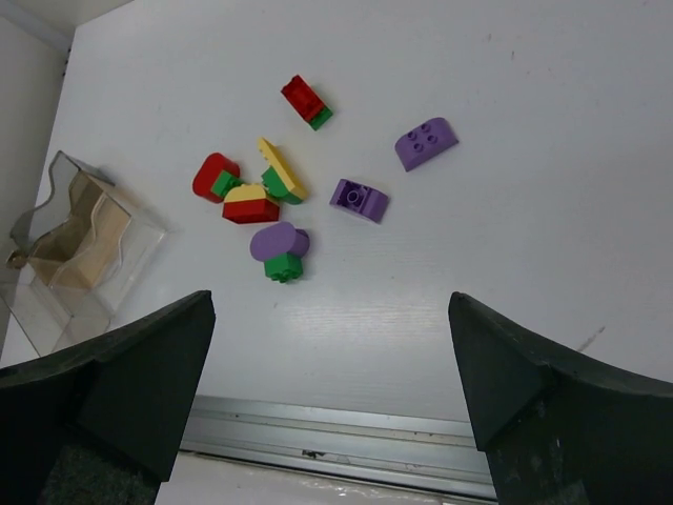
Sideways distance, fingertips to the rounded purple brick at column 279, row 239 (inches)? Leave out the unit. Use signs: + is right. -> -2.8
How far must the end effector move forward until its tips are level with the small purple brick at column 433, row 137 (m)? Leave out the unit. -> 0.285
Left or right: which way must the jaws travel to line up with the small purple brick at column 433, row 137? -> right
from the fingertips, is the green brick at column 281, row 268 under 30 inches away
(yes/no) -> yes
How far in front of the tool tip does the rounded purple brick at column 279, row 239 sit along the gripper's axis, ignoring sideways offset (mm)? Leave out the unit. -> 229
